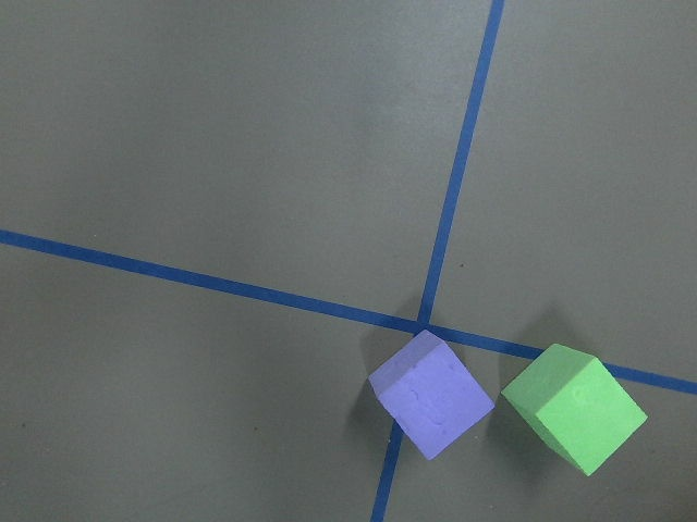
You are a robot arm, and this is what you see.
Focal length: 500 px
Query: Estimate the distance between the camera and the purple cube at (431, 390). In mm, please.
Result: Approx. 343 mm.
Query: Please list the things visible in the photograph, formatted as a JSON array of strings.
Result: ["purple cube", "green cube", "crossing blue lines", "grey surface"]
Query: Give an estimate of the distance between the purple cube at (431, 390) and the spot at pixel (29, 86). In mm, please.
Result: Approx. 369 mm.
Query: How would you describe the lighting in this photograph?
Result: Rather dim, with soft shadows
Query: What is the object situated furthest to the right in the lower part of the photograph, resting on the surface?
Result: A green cube
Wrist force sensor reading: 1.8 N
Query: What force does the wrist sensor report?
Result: 1.8 N
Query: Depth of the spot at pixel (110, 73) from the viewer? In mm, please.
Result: Approx. 379 mm.
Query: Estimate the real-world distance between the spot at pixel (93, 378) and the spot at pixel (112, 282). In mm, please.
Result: Approx. 75 mm.
